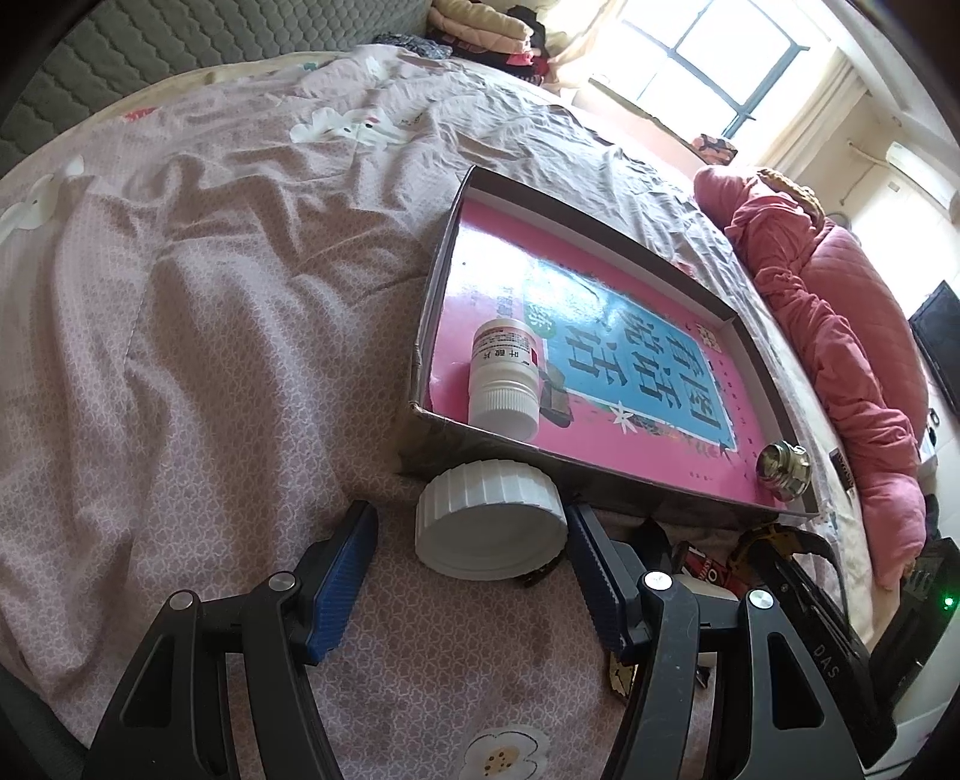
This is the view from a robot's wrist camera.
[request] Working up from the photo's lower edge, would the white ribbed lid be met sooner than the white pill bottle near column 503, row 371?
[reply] Yes
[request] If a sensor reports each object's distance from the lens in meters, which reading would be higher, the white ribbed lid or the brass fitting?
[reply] The brass fitting
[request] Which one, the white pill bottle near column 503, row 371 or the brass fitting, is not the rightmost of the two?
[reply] The white pill bottle
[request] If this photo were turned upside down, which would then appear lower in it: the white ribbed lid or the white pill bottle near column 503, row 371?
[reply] The white pill bottle
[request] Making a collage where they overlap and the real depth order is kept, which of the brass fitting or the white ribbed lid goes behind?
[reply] The brass fitting
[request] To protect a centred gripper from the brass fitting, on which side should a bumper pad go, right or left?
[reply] Right
